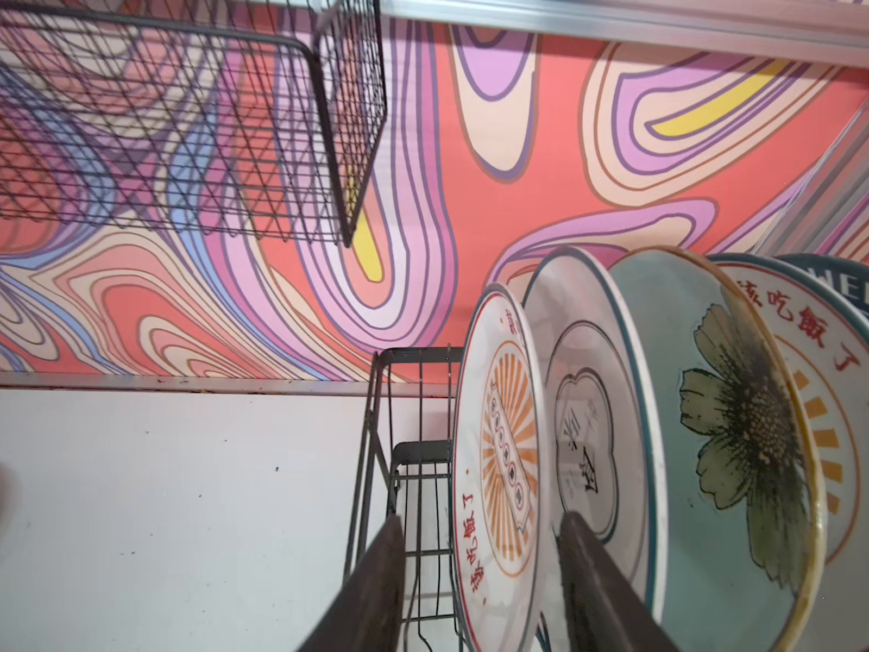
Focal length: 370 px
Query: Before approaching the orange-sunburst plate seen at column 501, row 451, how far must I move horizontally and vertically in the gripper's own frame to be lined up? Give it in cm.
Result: 0.6 cm to the right; 6.0 cm down
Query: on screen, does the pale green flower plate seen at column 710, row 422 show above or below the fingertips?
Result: above
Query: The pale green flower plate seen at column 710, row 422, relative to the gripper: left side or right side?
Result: right
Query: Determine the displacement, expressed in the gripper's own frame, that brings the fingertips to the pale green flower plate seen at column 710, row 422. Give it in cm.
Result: 10.0 cm to the right; 2.4 cm down; 7.0 cm forward
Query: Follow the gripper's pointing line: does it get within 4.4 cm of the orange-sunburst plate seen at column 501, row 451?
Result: nope
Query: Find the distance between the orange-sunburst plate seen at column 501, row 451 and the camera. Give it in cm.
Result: 20.1 cm
